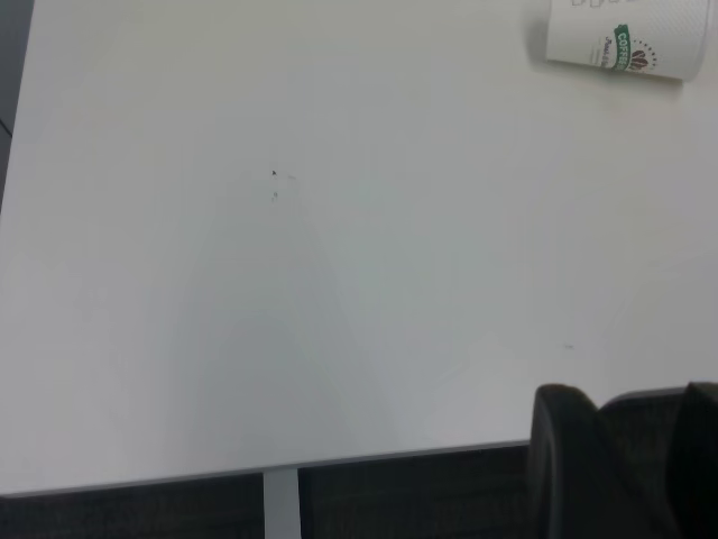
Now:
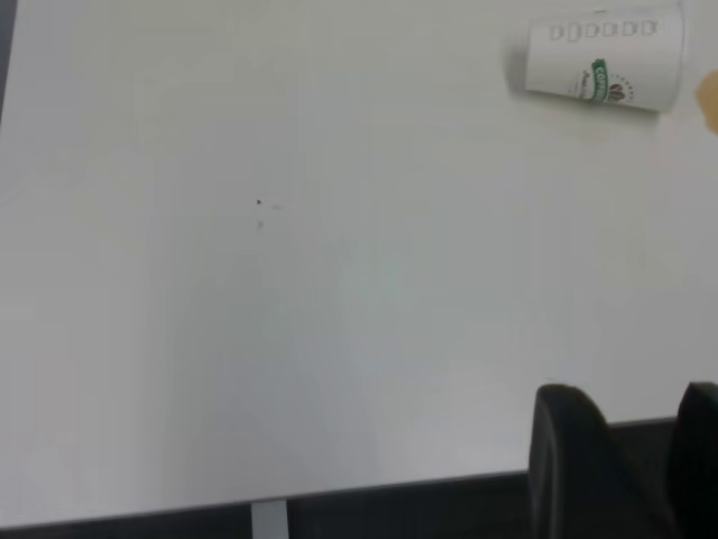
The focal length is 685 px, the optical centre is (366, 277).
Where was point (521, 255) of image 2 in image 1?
[540, 225]
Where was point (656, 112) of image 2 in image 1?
[680, 81]
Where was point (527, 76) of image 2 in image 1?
[548, 45]
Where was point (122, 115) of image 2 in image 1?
[137, 85]
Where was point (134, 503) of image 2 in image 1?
[143, 468]
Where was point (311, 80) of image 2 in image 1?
[326, 50]
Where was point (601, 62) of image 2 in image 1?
[624, 27]
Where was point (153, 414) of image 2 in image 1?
[163, 381]
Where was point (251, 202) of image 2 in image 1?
[266, 173]
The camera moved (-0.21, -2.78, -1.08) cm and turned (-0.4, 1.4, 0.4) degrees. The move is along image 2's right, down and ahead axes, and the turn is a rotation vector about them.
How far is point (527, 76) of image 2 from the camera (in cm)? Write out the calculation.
Same point in image 1: (548, 45)
Lens distortion: small
Corrected for the turn = (548, 45) rotated by (0.4, -1.4, -0.4) degrees = (529, 40)
Disparity in y = 40 − 76 = -36 px
Pixels from centre = 40 − 277 = -237 px
Depth = (focal length × move down − pixels from centre × move ahead) / disparity = (685 × (-2.78) − (-237) × (-1.08)) / (-36) = (-1904.3 − 255.96) / (-36) = -2160.26 / (-36) = 60.0 cm
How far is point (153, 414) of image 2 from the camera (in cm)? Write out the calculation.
Same point in image 1: (163, 381)
Lens distortion: small
Corrected for the turn = (163, 381) rotated by (0.4, -1.4, -0.4) degrees = (146, 378)
Disparity in y = 378 − 414 = -36 px
Pixels from centre = 378 − 277 = 101 px
Depth = (focal length × move down − pixels from centre × move ahead) / disparity = (685 × (-2.78) − 101 × (-1.08)) / (-36) = (-1904.3 − (-109.08)) / (-36) = -1795.22 / (-36) = 49.9 cm
